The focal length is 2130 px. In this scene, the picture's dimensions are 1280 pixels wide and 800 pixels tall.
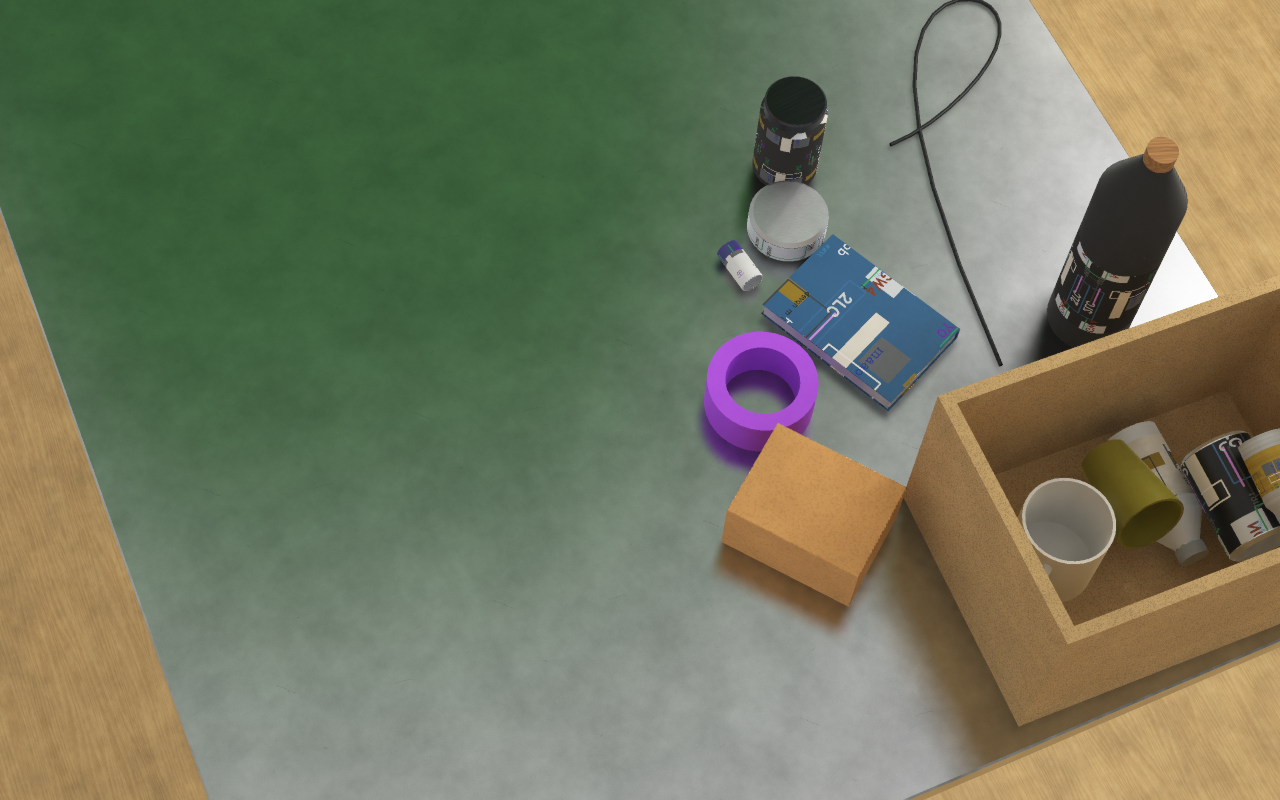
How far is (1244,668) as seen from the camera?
3.066 metres

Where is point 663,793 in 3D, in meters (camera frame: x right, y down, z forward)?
(0.022, 0.369, 2.001)

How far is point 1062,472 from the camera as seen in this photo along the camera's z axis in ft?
7.112

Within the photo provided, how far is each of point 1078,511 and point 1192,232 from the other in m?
1.433

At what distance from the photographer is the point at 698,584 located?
2.100m

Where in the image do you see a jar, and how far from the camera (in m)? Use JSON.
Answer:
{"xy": [790, 131], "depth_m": 2.213}

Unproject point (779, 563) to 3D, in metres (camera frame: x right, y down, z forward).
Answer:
(0.137, 0.160, 2.093)

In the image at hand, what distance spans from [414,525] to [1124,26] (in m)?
1.953

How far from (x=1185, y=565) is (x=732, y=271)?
0.551 meters

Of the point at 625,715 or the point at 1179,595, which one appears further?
the point at 625,715

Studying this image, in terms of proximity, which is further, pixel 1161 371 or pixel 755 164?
pixel 755 164

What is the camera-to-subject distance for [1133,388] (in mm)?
2104

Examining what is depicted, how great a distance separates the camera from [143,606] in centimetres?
206.8

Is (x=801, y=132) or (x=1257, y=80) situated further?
(x=1257, y=80)

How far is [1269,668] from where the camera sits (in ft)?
10.064

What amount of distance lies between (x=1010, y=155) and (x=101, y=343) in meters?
0.997

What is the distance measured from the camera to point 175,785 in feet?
9.610

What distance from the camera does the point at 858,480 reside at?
6.803 ft
